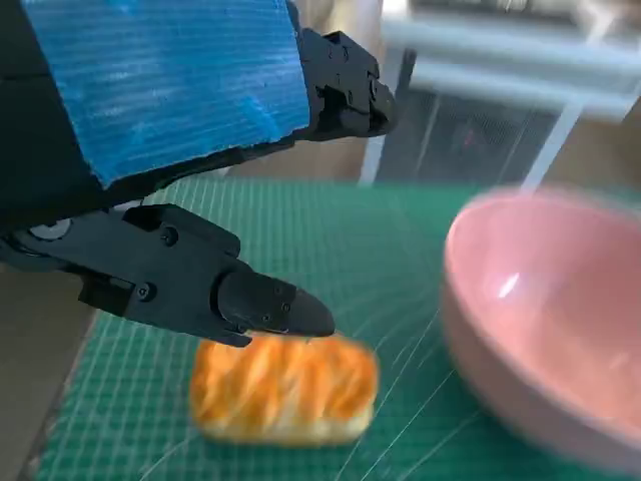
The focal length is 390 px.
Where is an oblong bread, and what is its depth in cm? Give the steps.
Position in the image: (283, 389)
Edge pixels: (189, 390), (376, 392)
Apparent size = √((376 − 189)² + (392 − 390)²) = 187 px
Physical size ≈ 10.6 cm
Distance from the camera = focal length × physical size / apparent size = 390 × 10.6 / 187 = 22.1 cm
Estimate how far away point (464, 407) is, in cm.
26.2
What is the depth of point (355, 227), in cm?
38.4
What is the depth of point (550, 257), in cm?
30.5
